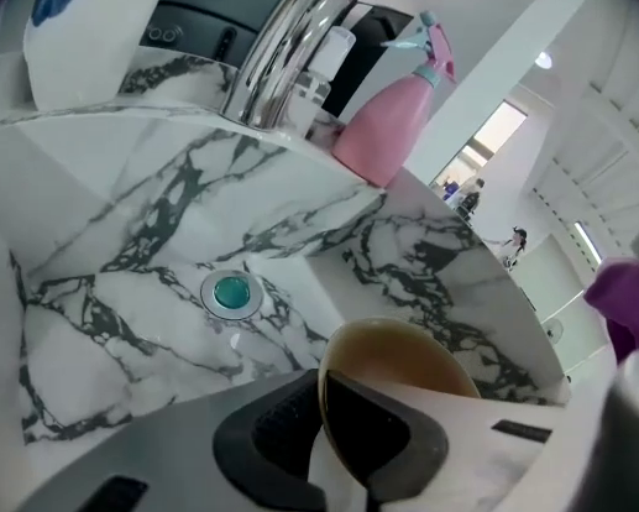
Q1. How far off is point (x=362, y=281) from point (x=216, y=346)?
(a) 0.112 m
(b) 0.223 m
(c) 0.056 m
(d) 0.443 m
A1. (b) 0.223 m

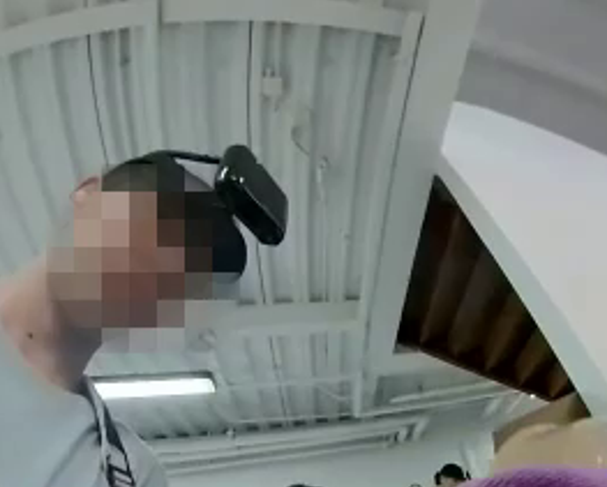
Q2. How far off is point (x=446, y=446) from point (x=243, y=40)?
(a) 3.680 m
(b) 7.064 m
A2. (a) 3.680 m

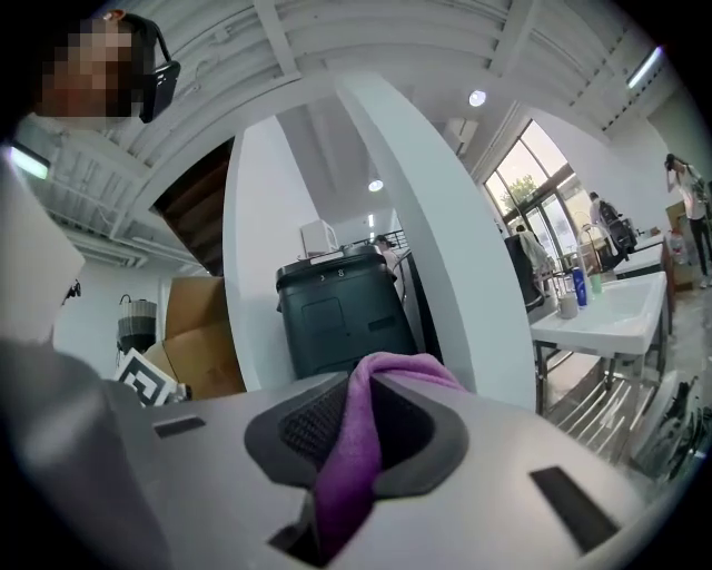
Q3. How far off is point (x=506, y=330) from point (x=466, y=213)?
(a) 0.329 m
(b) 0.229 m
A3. (a) 0.329 m

